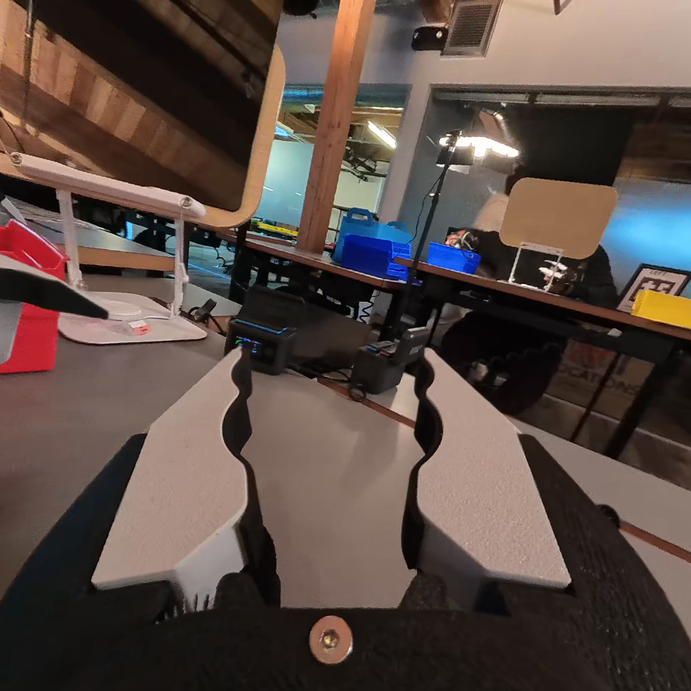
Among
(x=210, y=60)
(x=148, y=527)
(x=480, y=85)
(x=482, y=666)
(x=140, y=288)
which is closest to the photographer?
(x=482, y=666)

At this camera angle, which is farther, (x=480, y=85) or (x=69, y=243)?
(x=480, y=85)

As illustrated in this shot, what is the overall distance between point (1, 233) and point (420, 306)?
5.699 ft

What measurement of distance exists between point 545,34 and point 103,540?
4.372 metres

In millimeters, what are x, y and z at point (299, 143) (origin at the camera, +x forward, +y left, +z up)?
(4770, 571, 2407)

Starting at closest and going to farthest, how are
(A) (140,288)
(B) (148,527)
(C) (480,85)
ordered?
1. (B) (148,527)
2. (A) (140,288)
3. (C) (480,85)

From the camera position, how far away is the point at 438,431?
92 millimetres

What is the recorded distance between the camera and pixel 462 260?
186.4cm

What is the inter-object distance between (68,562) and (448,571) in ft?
0.219

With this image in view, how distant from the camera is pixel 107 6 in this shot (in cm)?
46.3

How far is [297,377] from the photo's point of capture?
45.9 centimetres

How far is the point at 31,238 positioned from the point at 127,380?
7.09 inches

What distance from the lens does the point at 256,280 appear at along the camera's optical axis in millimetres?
2615

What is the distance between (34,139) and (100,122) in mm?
78

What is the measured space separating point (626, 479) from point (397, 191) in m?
3.997

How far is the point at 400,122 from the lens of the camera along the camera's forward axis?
13.135 feet

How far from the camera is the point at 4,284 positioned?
0.550 feet

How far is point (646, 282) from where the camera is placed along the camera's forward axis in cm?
214.6

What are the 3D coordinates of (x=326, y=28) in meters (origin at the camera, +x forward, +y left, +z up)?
(4.162, 0.206, 3.201)

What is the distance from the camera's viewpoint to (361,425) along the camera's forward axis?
0.372 meters

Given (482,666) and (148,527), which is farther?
(148,527)

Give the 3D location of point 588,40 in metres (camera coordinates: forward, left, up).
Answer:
(3.144, -1.838, 2.281)

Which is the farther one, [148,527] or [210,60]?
[210,60]
